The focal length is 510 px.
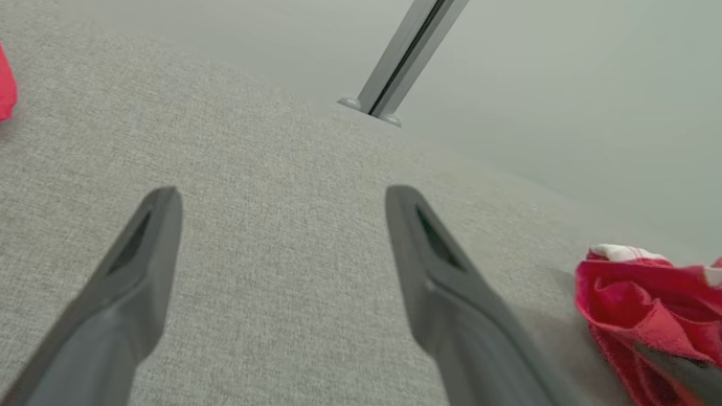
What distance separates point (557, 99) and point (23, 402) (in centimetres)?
84.5

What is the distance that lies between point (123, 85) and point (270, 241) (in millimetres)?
140

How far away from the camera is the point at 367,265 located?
0.879ft

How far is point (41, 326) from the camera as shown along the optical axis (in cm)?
16.3

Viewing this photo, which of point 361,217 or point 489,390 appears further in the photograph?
point 361,217

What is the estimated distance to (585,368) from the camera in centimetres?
30.4

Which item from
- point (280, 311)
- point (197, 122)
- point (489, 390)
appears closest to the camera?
point (489, 390)

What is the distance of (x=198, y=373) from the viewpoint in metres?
0.18

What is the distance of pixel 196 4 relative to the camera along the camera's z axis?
25.60 inches

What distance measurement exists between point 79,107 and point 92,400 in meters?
0.23

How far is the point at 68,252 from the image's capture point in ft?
0.62

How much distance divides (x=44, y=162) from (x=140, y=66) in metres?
0.13

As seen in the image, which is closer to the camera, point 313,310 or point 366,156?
point 313,310

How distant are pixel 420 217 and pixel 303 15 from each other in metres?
0.64

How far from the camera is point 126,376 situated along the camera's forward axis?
75mm

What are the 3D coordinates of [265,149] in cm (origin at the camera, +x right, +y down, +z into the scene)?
(-5.8, -3.2, 30.7)

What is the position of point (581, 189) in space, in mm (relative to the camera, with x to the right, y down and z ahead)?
(369, -23, 916)

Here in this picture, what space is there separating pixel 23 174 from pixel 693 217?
1.08 metres

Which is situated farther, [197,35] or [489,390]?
[197,35]

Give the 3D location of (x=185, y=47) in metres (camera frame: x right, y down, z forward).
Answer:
(-0.133, -0.118, 0.373)

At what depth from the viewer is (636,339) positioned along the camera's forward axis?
29.4 cm

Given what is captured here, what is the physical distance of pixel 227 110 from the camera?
326mm

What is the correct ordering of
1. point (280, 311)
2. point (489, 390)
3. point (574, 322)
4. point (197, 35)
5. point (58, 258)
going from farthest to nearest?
point (197, 35)
point (574, 322)
point (280, 311)
point (58, 258)
point (489, 390)
